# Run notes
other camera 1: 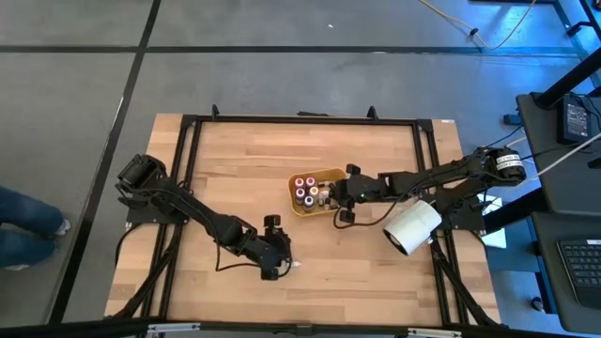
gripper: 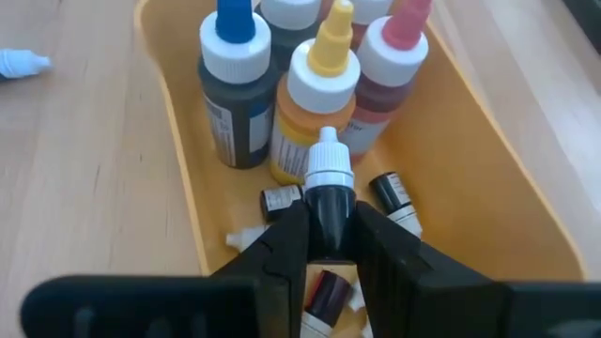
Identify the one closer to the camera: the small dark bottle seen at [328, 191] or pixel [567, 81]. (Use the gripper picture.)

The small dark bottle seen at [328, 191].

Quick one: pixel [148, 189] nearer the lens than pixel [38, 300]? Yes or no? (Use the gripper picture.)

No.

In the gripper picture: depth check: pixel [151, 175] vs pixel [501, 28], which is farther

Pixel [501, 28].

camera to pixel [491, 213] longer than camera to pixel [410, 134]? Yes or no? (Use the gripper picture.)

No.

